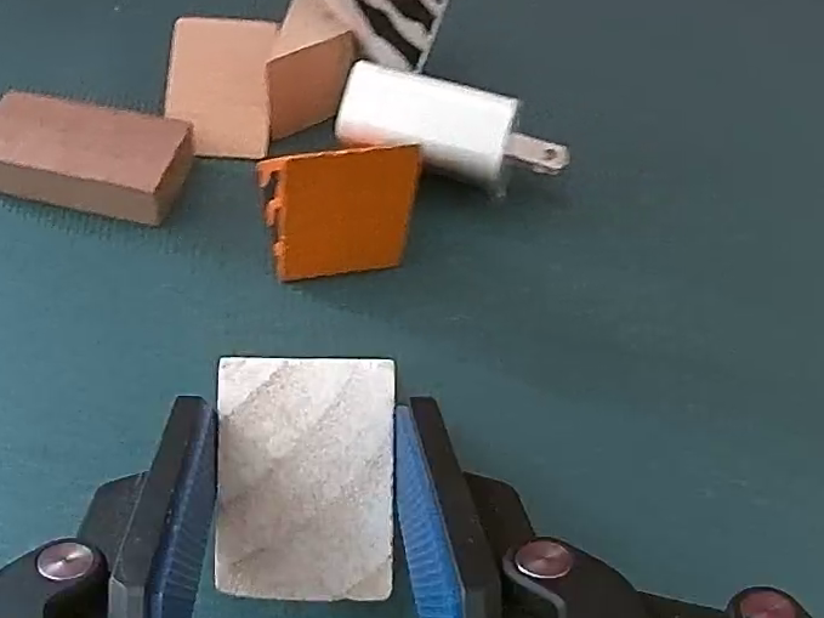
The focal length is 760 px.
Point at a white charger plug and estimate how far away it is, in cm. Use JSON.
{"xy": [445, 124], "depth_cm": 17.9}
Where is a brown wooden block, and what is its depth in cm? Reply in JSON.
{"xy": [75, 157], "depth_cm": 18.9}
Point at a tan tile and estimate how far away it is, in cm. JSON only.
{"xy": [221, 88], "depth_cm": 20.6}
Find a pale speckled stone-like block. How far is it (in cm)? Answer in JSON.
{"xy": [303, 478], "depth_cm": 11.2}
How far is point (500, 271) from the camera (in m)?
0.19
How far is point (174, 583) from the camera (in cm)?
8.1
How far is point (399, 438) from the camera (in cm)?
11.1
